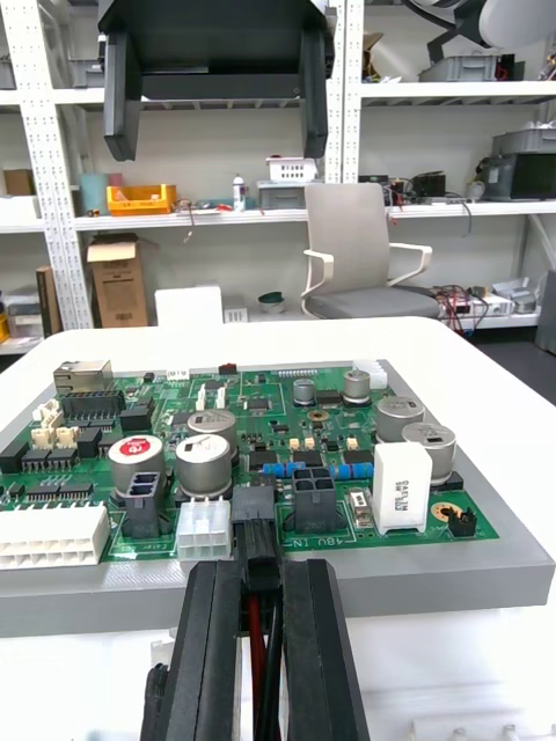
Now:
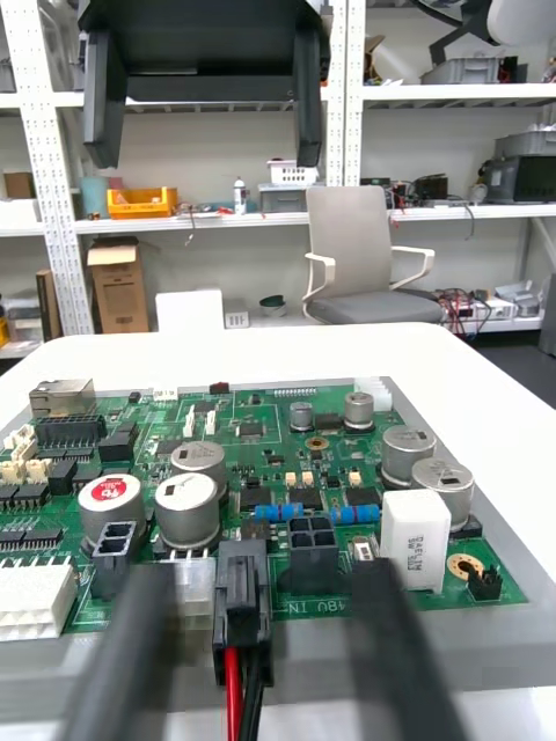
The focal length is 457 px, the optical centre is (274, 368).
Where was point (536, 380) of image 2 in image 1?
[533, 376]
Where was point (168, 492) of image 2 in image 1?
[187, 449]
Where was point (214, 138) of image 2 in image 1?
[213, 135]
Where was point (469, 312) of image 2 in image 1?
[466, 308]
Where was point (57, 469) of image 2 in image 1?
[84, 435]
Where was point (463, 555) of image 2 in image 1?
[446, 503]
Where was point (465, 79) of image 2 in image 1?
[462, 76]
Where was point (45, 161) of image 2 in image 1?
[45, 158]
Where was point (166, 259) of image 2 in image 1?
[165, 256]
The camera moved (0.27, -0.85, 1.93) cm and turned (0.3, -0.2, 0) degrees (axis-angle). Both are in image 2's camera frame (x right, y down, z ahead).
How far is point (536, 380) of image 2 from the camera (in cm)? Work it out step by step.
Match in image 1: (533, 376)
Lens distortion: small
Without the rotation = (533, 376) rotated by (-0.3, 0.2, 0) degrees = (535, 378)
Disparity in y = 378 - 380 = -2 px, too small to triangulate
Depth ≈ 234.6 cm
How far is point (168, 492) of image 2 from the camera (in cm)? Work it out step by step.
Match in image 1: (187, 449)
Lens distortion: small
Without the rotation = (187, 449) rotated by (-0.3, 0.2, 0) degrees = (189, 451)
Disparity in y = 451 - 492 = -41 px
Pixels from centre = 451 - 368 = 83 px
Depth = (focal length * move down - pixels from centre * move ahead) / disparity = (457 * (-0.85) - 83 * 1.93) / (-41) = (-388.45 - 160.19) / (-41) = -548.64 / (-41) = 13.4 cm
